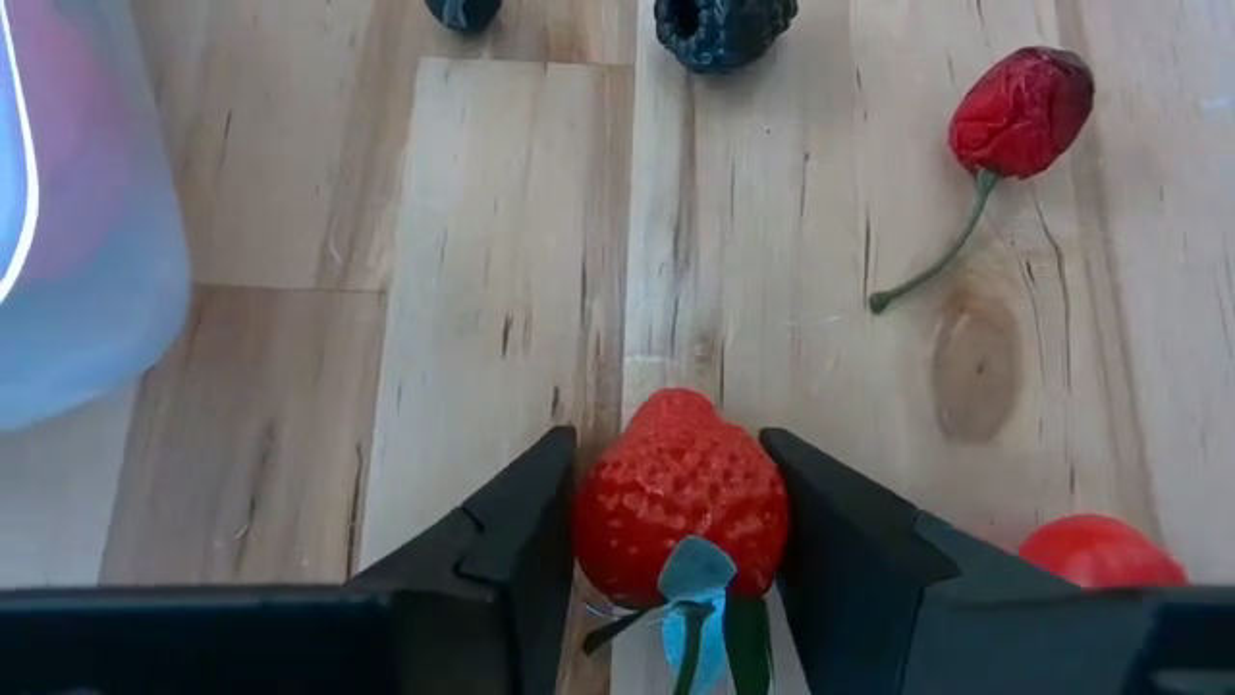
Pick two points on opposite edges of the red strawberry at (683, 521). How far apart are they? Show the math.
Physical size ≈ 3.0 cm
Endpoints: (618, 603), (752, 438)
Apparent size = √((752 - 618)² + (603 - 438)²) = 213 px
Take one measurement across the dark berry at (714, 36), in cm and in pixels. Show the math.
Physical size ≈ 2.2 cm
Endpoints: (658, 36), (778, 36)
Apparent size = 778 - 658 = 120 px
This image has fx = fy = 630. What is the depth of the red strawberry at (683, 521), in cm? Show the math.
Distance = focal length · physical size / apparent size = 630 · 3.0 / 213 = 8.9 cm
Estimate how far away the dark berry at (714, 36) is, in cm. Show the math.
Distance = focal length · physical size / apparent size = 630 · 2.2 / 120 = 11.6 cm
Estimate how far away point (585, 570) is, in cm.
8.8
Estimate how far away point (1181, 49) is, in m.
0.129
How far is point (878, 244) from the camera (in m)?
0.120
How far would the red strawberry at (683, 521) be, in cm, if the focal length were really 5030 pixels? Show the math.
Distance = focal length · physical size / apparent size = 5030 · 3.0 / 213 = 70.8 cm
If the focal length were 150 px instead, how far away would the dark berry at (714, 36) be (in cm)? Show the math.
Distance = focal length · physical size / apparent size = 150 · 2.2 / 120 = 2.8 cm
